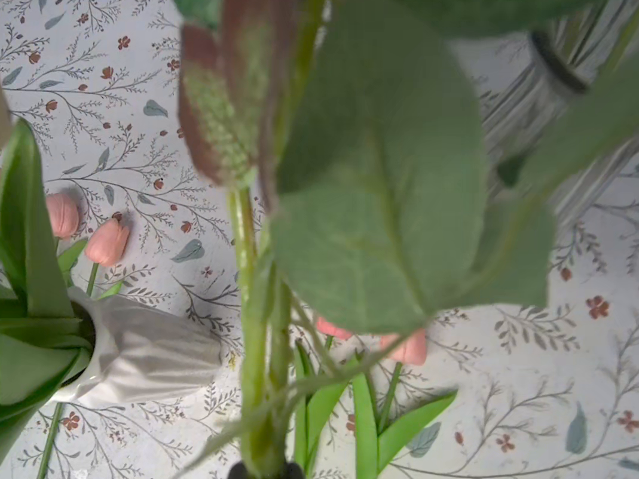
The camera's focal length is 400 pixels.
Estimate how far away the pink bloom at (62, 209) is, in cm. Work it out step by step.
True span ≈ 4.3 cm
Opposite edges: (58, 192), (69, 236)
Span in pixels = √((69 − 58)² + (236 − 192)²) = 45 px
Distance from the camera = focal length × true span / span in pixels = 400 × 4.3 / 45 = 38.2 cm
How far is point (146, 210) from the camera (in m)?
0.413
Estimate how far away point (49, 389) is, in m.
0.159
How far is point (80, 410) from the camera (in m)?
0.374
